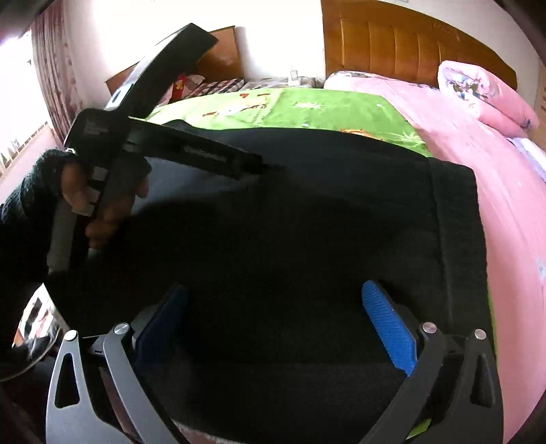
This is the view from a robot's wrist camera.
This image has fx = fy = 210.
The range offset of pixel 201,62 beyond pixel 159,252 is 106.4 centimetres.
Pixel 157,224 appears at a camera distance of 15.3 centimetres.
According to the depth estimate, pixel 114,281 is 12.5 centimetres from the camera.
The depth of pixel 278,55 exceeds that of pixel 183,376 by 106.3 centimetres.
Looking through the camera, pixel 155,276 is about 12.7 centimetres away.
